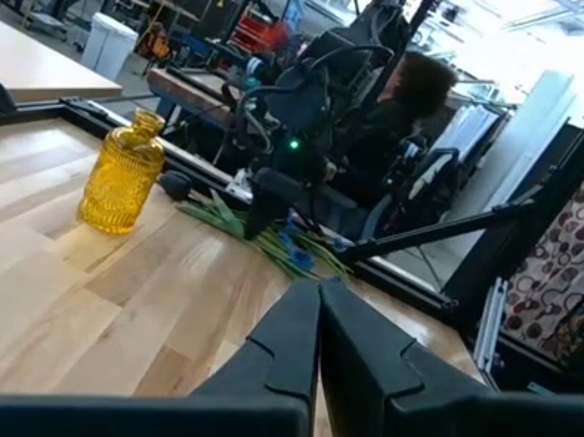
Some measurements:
The point at (96, 186) has a depth from the camera of 19.3 in.
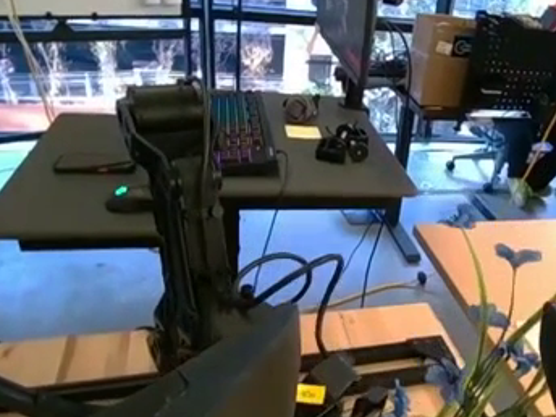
The point at (131, 298) has a depth from the camera of 91.9 in.
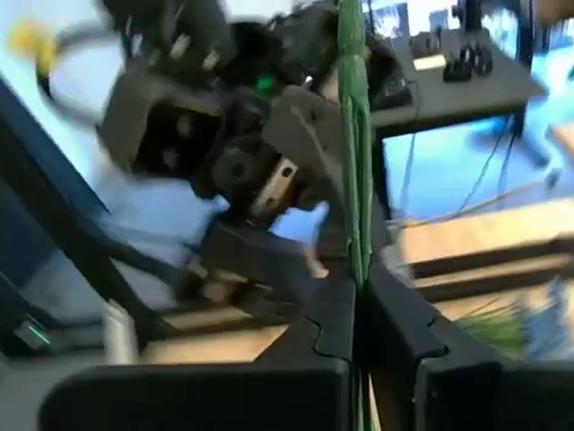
The point at (508, 333) has a depth from the camera of 19.3 in.
